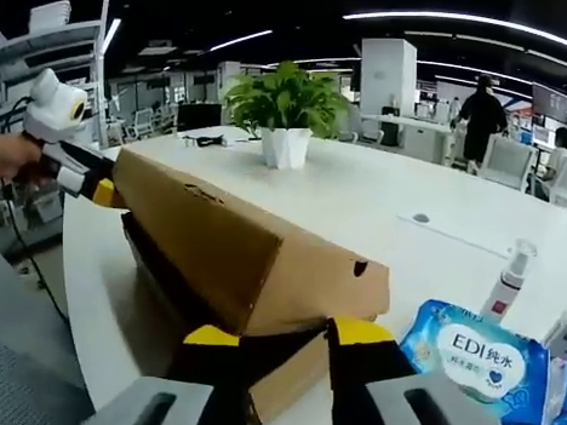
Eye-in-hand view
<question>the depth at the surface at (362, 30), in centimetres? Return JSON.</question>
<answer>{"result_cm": 426.0}</answer>
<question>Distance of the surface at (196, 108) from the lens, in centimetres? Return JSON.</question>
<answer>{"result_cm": 278.1}</answer>
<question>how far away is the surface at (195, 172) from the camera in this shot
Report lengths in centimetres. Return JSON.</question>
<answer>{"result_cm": 76.9}</answer>
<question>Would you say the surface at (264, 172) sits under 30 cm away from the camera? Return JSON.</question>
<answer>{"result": false}</answer>
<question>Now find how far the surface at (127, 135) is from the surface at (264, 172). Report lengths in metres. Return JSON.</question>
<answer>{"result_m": 5.503}</answer>
